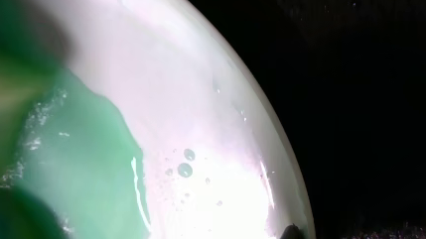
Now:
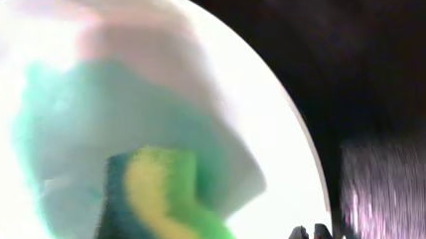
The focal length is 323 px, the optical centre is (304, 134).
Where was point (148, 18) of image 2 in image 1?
out of view
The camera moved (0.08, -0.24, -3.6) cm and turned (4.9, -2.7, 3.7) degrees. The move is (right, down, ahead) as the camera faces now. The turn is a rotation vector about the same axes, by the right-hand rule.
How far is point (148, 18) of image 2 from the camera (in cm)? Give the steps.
Same point in image 1: out of view, so can't triangulate
Depth ≈ 12.9 cm
